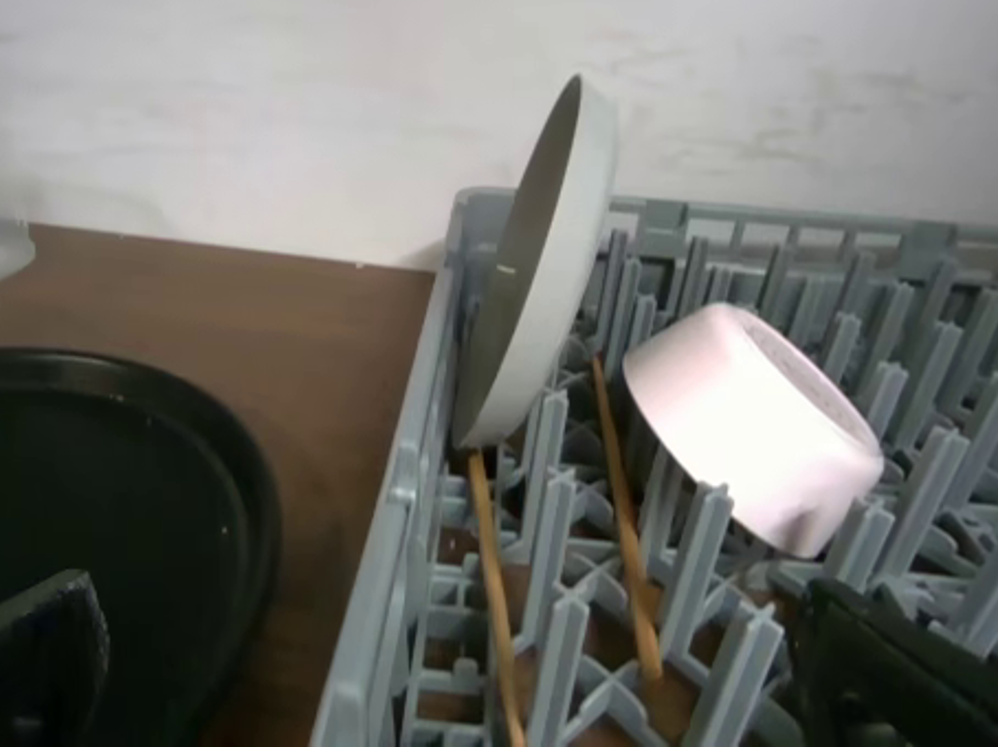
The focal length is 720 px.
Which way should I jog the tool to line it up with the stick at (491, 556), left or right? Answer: right
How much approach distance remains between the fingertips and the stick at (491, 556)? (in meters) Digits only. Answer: 0.168
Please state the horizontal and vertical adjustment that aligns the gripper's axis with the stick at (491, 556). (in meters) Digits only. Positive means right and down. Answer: (0.022, 0.136)
